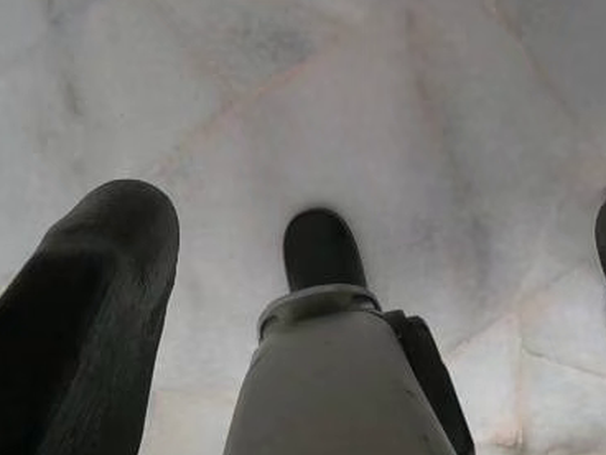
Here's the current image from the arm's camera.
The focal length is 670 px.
1. Say which is nearer to the lens: point column 435, row 22 or point column 168, row 271. Reply in plain English.
Point column 168, row 271 is the nearer one.
